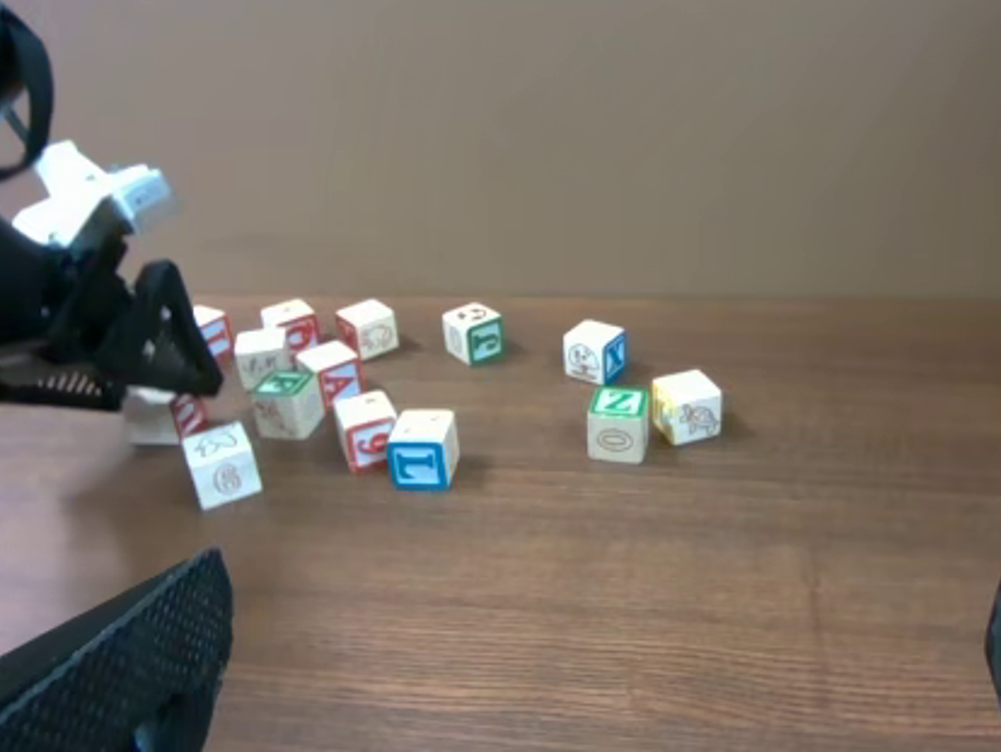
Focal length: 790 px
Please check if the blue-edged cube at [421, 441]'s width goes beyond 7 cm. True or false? False.
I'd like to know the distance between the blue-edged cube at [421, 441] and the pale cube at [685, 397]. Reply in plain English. Somewhere around 14.6 cm.
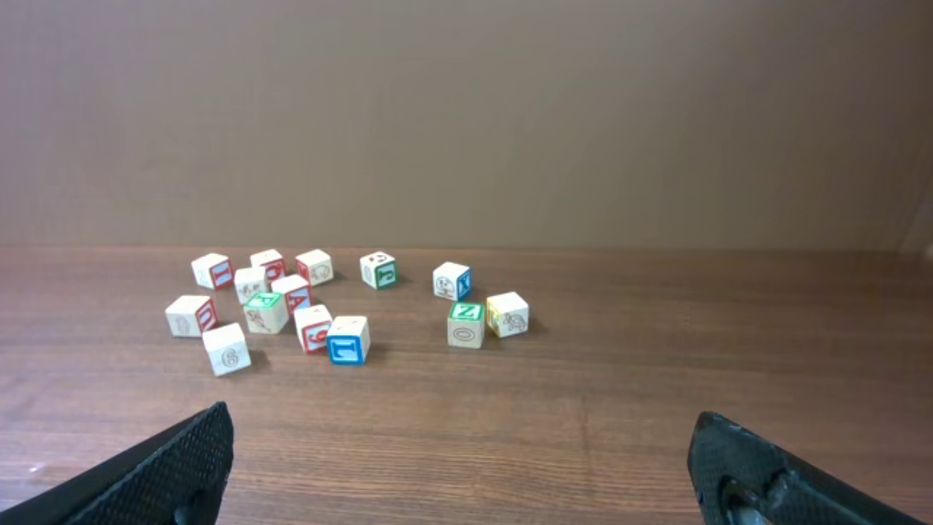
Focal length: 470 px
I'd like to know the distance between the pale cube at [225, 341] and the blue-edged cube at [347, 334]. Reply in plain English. Somewhere around 10.3 cm.
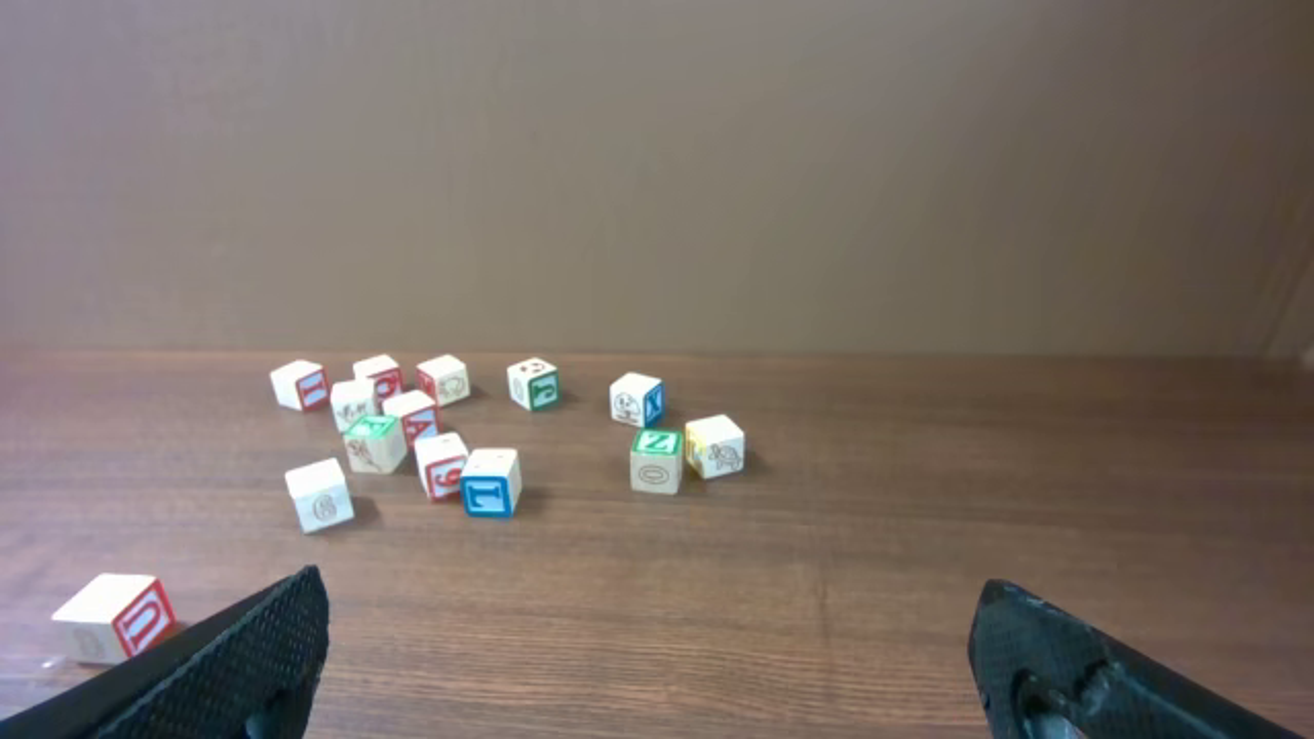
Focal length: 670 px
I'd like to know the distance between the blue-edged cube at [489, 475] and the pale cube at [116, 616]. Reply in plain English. Somewhere around 18.8 cm.
